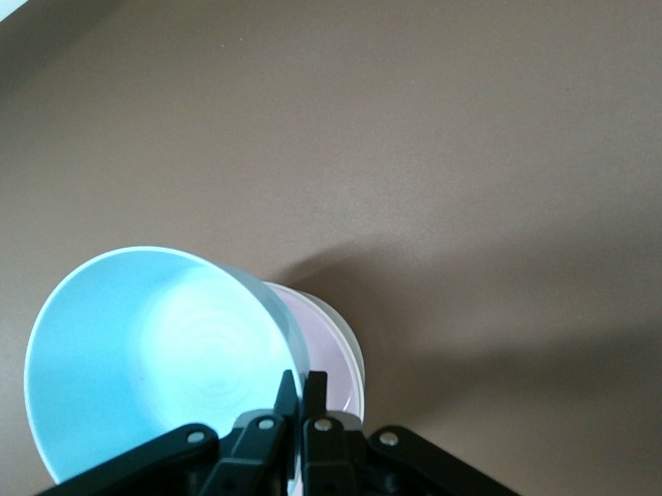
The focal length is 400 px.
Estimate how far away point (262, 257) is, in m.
0.268
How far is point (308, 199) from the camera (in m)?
0.256
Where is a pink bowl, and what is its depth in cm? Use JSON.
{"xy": [329, 346], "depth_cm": 22.0}
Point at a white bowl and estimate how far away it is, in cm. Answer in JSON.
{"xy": [352, 357], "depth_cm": 21.7}
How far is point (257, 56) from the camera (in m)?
0.266
